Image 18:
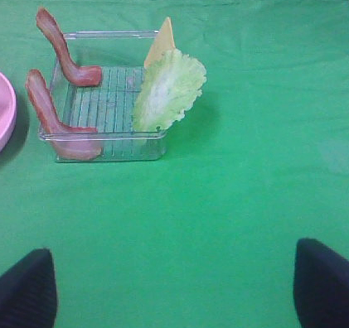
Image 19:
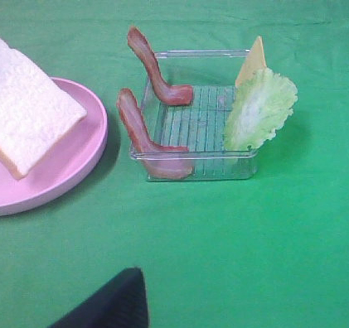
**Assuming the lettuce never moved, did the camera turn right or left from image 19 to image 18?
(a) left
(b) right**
(b)

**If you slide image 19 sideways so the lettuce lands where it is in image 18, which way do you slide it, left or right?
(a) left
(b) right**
(a)

